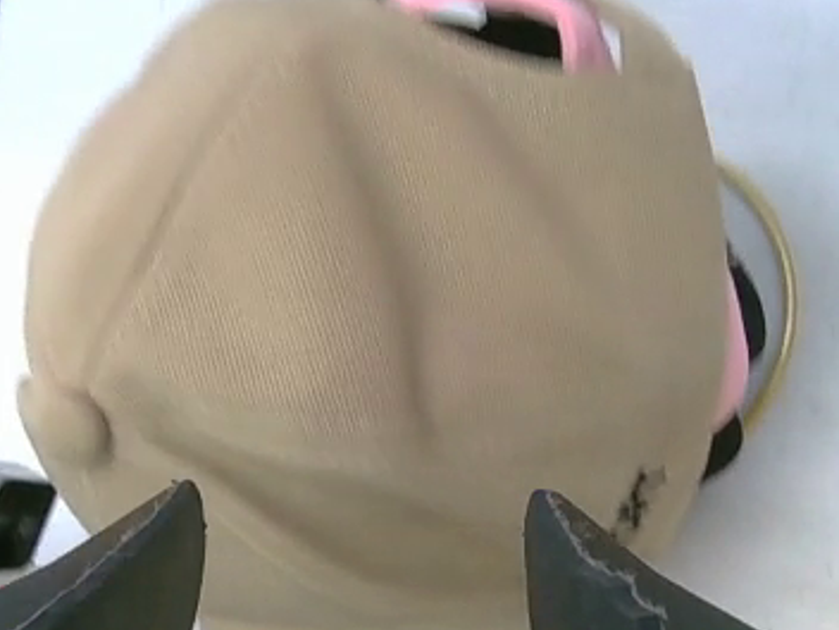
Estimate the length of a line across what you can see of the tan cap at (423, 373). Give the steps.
True size ≈ 16.4 cm
Edge pixels: (29, 355), (717, 387)
Size in the image = sqrt((717 - 29)^2 + (387 - 355)^2) = 689 px
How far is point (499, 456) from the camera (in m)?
0.202
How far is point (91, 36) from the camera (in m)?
0.652
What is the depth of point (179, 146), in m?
0.187
